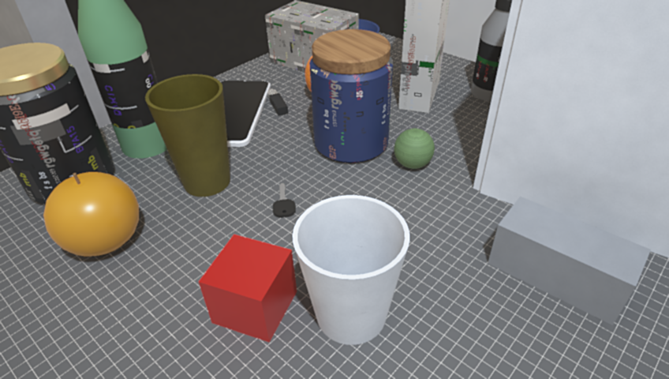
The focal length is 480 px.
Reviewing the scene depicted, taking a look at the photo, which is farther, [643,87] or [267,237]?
[267,237]

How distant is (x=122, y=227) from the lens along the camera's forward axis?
0.409 metres

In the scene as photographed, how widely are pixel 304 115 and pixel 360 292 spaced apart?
350mm

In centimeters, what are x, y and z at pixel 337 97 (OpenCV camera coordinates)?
(0.3, -9.1, 47.3)

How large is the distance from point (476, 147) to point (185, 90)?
1.055 feet

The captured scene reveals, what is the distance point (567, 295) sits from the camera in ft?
1.235

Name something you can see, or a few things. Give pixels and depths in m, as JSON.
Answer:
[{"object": "jar", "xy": [46, 120], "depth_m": 0.428}, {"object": "key", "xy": [283, 204], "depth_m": 0.473}, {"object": "cup", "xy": [351, 250], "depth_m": 0.373}, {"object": "plug", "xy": [278, 103], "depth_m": 0.612}]

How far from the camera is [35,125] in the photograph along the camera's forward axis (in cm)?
42.6

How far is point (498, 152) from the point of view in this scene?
44.8 cm

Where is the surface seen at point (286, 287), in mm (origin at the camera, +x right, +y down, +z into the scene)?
(-37, 76, 370)

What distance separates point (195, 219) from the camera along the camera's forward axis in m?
0.466

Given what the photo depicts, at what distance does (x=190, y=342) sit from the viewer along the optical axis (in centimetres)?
36.2

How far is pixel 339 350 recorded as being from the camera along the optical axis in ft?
1.160

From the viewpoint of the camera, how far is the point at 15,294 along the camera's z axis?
40.1 centimetres

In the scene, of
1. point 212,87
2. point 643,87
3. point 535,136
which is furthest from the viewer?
point 212,87

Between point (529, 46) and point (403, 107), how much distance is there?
24.3cm

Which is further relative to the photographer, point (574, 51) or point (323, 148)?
point (323, 148)

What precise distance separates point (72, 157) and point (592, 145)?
0.471 m
